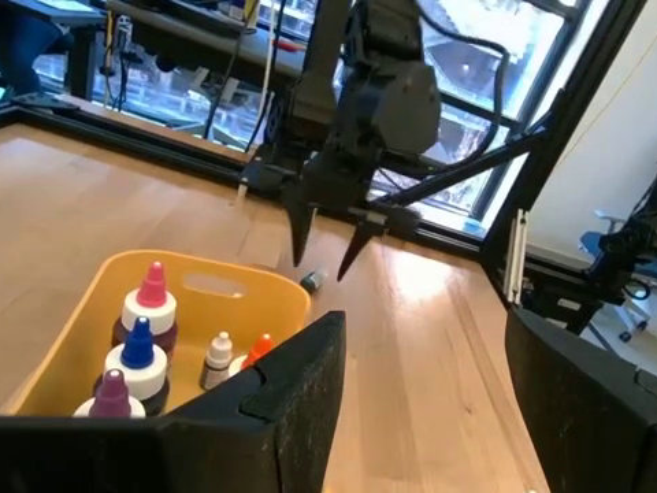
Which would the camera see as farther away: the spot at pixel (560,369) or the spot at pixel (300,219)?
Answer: The spot at pixel (300,219)
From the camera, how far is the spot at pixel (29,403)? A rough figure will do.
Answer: Around 20 cm
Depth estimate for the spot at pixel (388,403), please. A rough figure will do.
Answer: Around 38 cm
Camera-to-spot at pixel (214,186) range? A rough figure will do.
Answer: Around 65 cm
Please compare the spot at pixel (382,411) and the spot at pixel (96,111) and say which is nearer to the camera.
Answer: The spot at pixel (382,411)
